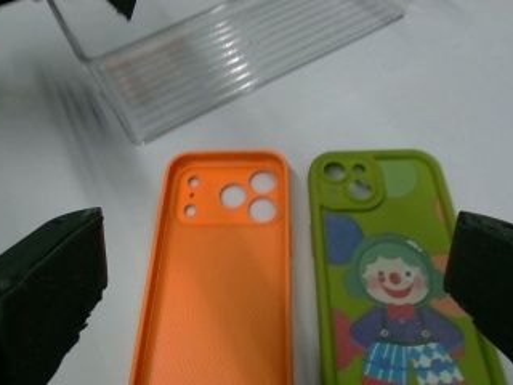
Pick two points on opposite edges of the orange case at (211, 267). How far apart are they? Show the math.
Real size ≈ 7.6 cm
Edge pixels: (150, 268), (289, 266)
Apparent size = √((289 − 150)² + (268 − 266)²) = 139 px
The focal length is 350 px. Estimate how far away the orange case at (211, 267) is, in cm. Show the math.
Distance = focal length × real size ÷ apparent size = 350 × 7.6 ÷ 139 = 19.1 cm
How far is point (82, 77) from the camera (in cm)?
29.2
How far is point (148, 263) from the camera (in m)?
0.20
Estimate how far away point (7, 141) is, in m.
0.26
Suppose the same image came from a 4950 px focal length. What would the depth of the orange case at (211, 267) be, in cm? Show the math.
Distance = focal length × real size ÷ apparent size = 4950 × 7.6 ÷ 139 = 270.6 cm
